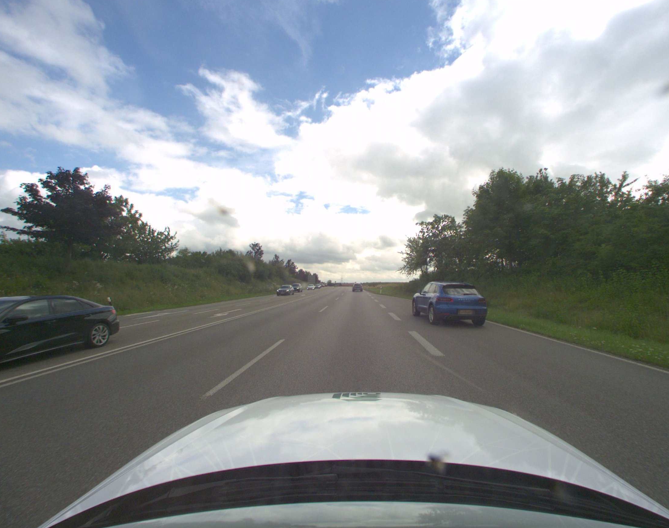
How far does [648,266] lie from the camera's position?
13131 mm

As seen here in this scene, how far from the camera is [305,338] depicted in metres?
8.22

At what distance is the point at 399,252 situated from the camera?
42689 mm

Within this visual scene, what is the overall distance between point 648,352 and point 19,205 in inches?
1203

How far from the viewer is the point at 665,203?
13335mm

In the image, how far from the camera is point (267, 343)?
7.66m

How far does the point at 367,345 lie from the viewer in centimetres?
708

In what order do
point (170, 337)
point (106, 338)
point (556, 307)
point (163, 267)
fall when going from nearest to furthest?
point (106, 338)
point (170, 337)
point (556, 307)
point (163, 267)

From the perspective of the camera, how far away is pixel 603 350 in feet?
20.8

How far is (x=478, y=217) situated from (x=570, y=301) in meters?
10.4

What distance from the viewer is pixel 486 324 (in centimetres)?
971

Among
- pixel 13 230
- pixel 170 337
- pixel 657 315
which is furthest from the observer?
pixel 13 230

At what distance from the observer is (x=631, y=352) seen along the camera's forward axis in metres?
5.75

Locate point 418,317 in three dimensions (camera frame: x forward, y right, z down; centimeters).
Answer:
(1264, 375, 232)

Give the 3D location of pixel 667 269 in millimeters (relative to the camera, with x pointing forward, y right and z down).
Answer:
(11684, 14221, 238)

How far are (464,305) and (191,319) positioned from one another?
11.9 metres

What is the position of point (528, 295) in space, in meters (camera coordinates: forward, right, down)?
(17.53, 12.10, 1.93)

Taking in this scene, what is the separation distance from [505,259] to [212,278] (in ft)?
120

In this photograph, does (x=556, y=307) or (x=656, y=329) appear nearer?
(x=656, y=329)

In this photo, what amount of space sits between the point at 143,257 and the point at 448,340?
39460 mm

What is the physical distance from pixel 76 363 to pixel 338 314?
961cm

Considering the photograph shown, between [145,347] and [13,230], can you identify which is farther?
[13,230]
